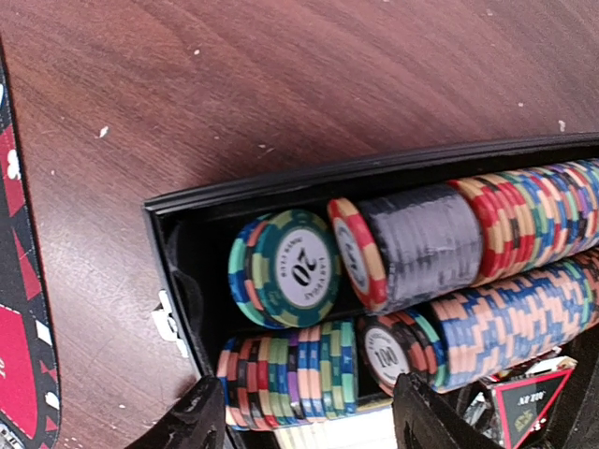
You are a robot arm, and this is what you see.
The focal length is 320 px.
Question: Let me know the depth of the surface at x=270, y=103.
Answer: 11.9 centimetres

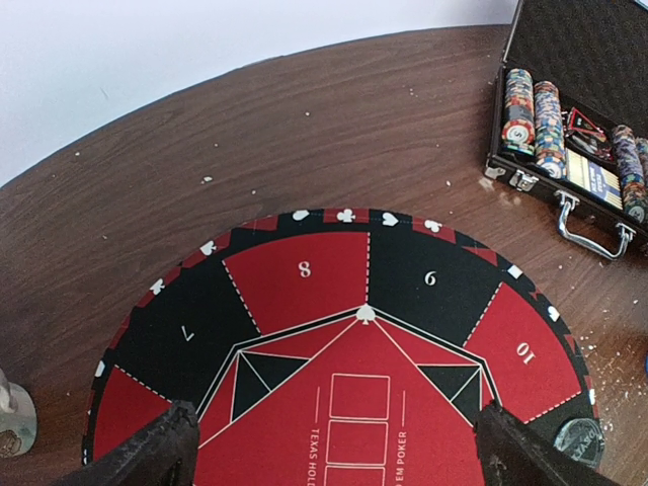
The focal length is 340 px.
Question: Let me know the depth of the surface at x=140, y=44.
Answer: 31.7 centimetres

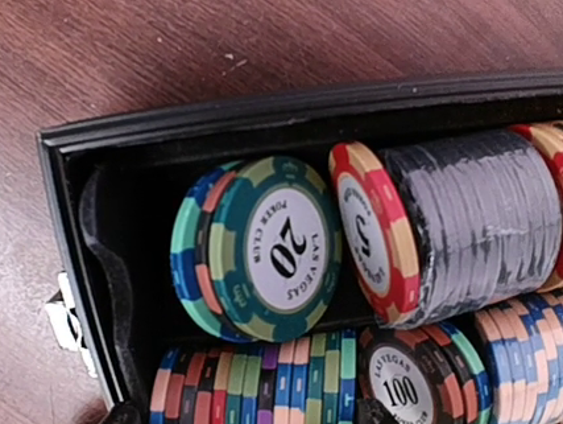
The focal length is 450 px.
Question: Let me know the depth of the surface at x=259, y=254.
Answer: 8.8 centimetres

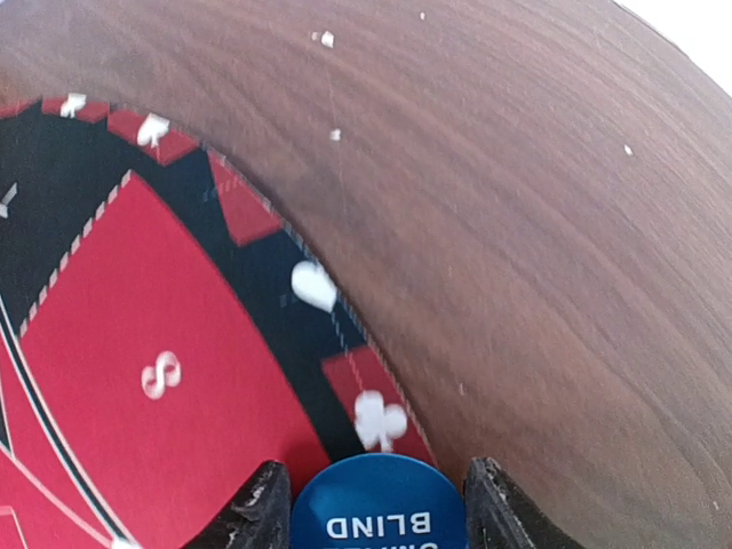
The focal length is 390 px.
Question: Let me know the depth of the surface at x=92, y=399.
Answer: 9.6 centimetres

